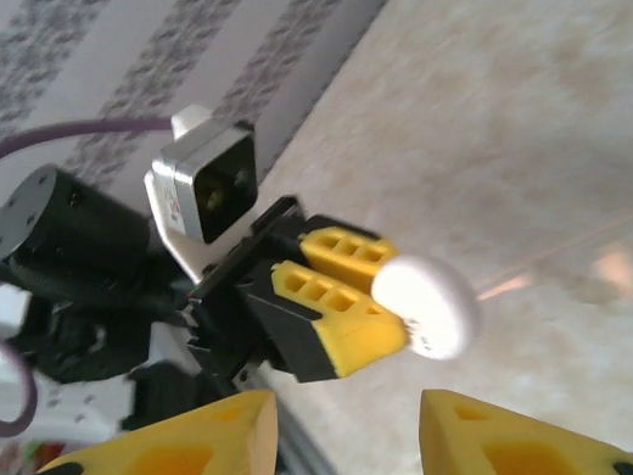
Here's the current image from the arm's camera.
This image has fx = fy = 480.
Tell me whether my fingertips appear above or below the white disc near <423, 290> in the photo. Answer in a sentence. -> The fingertips appear below the white disc near <423, 290> in the photo.
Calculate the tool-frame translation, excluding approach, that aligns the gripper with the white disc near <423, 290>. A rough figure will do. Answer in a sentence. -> The gripper should go 3 cm right and 3 cm down.
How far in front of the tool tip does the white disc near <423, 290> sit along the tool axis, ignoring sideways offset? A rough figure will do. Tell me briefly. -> Still 9 cm.
